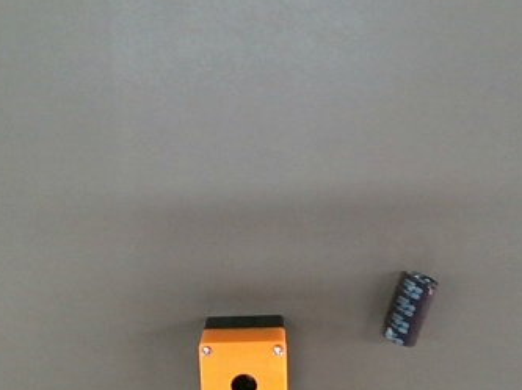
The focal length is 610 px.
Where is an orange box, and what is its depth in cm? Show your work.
Pixel: (242, 350)
Endpoints: (199, 372), (286, 372)
Apparent size = 286 − 199 = 87 px
Actual size ≈ 7.1 cm
Distance = focal length × actual size ÷ apparent size = 610 × 7.1 ÷ 87 = 49.8 cm
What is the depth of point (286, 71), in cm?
51.1
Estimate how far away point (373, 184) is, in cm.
53.0
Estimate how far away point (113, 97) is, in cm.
51.7
